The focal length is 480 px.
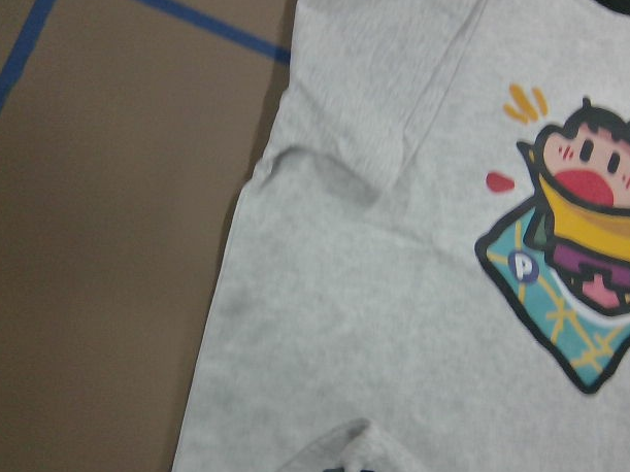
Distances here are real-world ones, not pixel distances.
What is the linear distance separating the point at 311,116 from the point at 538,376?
234 millimetres

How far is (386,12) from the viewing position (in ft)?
1.110

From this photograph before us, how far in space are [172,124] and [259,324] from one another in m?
0.130

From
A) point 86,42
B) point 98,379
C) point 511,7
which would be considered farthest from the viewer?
point 511,7

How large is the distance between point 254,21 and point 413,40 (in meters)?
0.112

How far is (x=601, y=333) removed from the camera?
1.138 feet

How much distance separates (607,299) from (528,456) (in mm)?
130

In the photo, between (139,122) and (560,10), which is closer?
(139,122)

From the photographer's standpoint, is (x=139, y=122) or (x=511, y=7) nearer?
(x=139, y=122)

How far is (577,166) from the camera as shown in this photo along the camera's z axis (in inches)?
14.45

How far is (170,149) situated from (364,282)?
0.143m

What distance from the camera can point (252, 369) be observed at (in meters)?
0.276

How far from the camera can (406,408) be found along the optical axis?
0.297m

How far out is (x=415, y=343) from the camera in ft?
1.001

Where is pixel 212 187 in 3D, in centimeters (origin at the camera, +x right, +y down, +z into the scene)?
(-6.1, -2.9, 28.8)

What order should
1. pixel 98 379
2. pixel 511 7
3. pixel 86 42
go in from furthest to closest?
pixel 511 7
pixel 86 42
pixel 98 379

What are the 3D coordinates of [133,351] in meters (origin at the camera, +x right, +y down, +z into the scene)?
(-0.099, 0.063, 0.261)

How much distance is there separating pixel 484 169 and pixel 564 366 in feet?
0.490

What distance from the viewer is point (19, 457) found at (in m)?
0.238

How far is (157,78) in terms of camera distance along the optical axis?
0.289 m

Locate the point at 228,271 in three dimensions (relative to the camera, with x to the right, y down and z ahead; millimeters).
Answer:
(-51, 21, 282)

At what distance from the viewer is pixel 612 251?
36.2cm

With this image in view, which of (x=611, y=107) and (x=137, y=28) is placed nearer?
(x=137, y=28)
